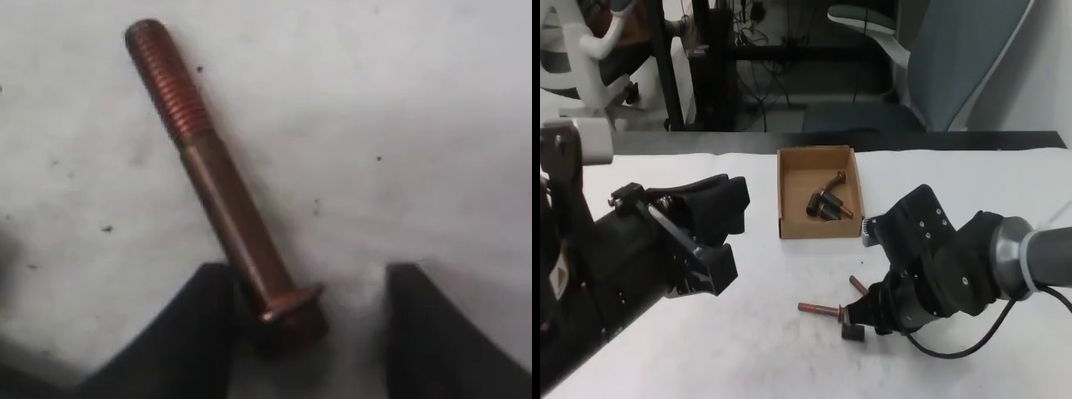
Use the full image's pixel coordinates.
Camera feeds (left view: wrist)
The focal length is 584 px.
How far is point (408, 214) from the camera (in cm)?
12.8
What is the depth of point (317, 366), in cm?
12.2
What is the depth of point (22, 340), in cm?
12.1
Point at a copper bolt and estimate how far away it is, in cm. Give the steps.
Pixel: (218, 179)
Opposite edges: (164, 25), (299, 346)
Size in the image = sqrt((299 - 164)^2 + (346 - 25)^2) = 348 px
Actual size: about 7.1 cm
Depth = focal length * actual size / size in the image = 584 * 7.1 / 348 = 11.9 cm
